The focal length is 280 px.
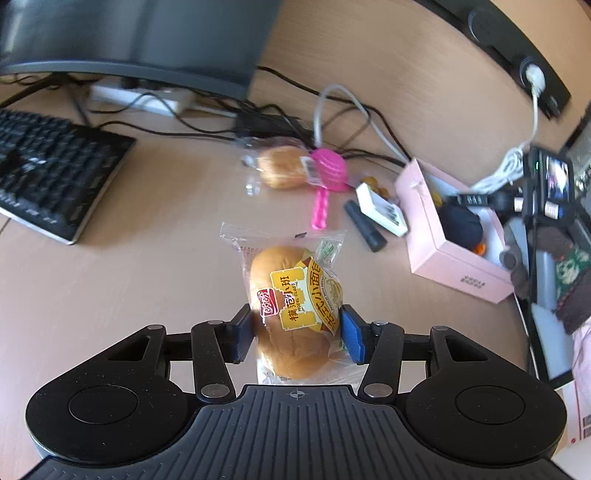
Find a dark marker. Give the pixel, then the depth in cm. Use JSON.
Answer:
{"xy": [365, 225], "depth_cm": 33.7}

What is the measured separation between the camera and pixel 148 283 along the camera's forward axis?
205 mm

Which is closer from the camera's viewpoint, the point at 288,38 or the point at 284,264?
the point at 284,264

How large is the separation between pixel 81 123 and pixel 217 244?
292 millimetres

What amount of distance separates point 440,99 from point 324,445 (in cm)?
49.1

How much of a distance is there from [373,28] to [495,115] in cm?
26.4

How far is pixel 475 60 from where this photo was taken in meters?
0.295

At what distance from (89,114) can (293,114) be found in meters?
0.333

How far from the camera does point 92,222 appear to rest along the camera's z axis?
212 mm

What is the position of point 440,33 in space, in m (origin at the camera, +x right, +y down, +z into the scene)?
(0.215, -0.326, 0.279)

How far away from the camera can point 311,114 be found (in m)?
0.417

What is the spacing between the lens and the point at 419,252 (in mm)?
335

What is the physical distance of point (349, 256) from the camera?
1.021 feet

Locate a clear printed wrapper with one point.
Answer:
[295, 306]

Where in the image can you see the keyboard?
(55, 173)

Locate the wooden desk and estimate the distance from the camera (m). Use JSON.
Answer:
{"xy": [122, 295], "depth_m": 0.189}

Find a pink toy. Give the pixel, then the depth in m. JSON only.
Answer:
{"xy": [328, 177], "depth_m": 0.358}

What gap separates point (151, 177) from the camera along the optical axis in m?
0.274

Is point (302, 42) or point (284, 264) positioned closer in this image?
point (284, 264)

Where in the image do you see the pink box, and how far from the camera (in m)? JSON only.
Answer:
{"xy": [443, 254], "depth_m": 0.302}

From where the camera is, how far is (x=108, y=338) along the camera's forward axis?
164 mm

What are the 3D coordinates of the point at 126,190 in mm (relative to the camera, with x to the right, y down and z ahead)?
(-179, -63, 250)
